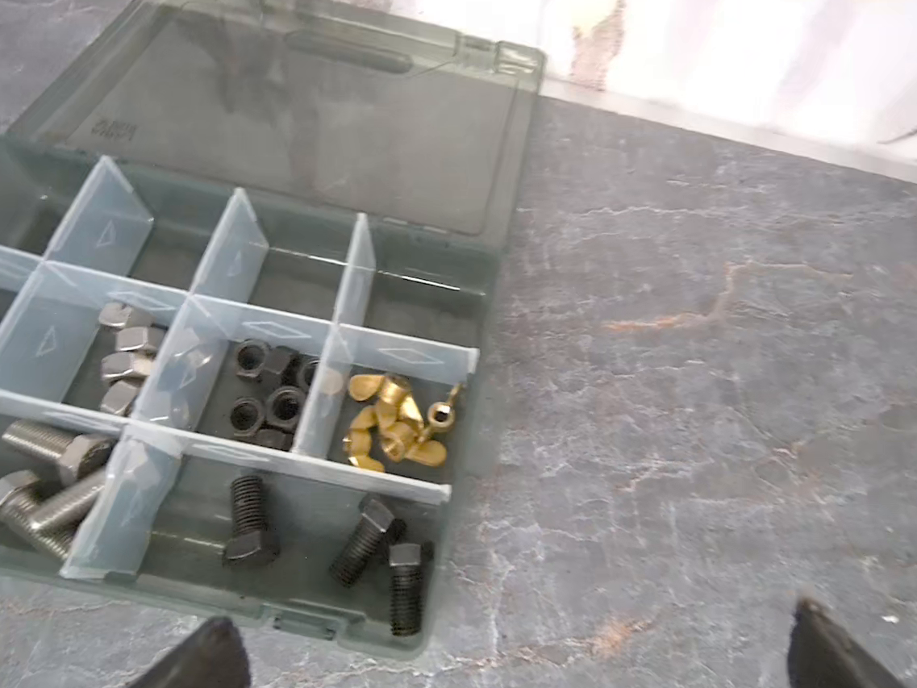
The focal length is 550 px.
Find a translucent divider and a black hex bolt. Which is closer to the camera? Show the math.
Translucent divider: at (107, 223), depth ≈ 30.9 cm
Black hex bolt: at (381, 529), depth ≈ 26.9 cm
Compare the depths: 26.9 < 30.9
Closer to the camera: black hex bolt
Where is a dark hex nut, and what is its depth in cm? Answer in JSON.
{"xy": [247, 351], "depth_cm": 31.1}
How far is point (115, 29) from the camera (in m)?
0.41
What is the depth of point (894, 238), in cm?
41.5
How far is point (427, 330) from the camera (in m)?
0.34
